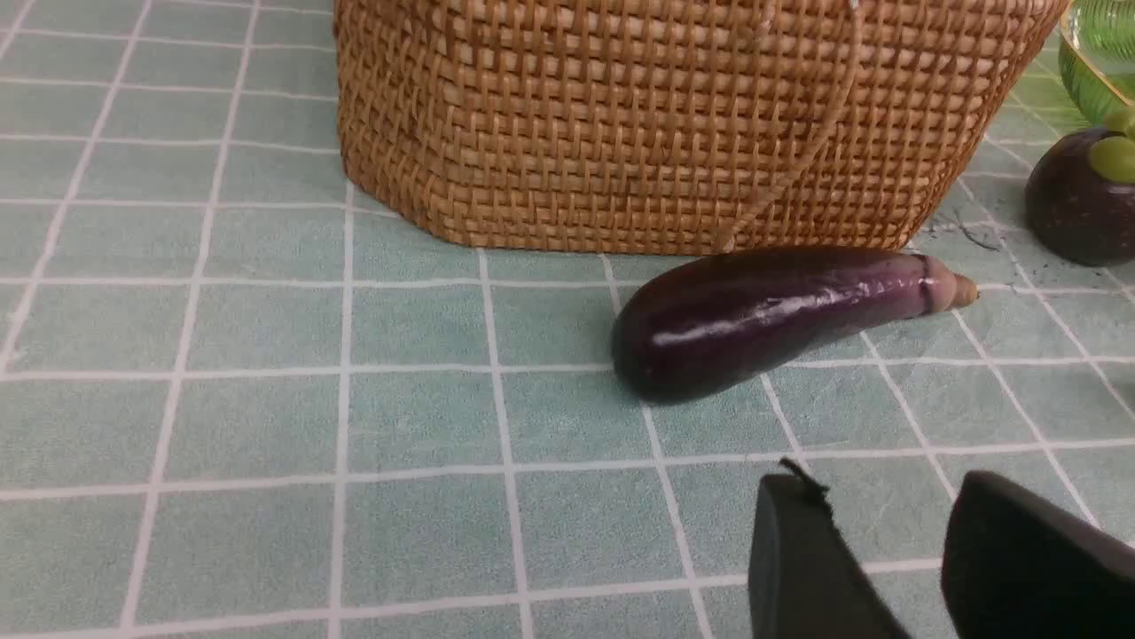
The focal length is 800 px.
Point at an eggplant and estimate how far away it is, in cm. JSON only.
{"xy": [763, 316], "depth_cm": 25.9}
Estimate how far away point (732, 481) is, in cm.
25.2
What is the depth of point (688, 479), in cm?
24.9
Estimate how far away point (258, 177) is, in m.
0.315
